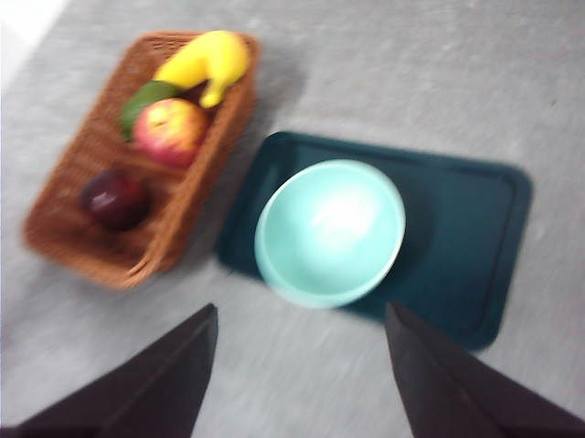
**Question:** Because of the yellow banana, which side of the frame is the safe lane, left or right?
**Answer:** right

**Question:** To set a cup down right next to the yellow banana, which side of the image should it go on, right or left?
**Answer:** left

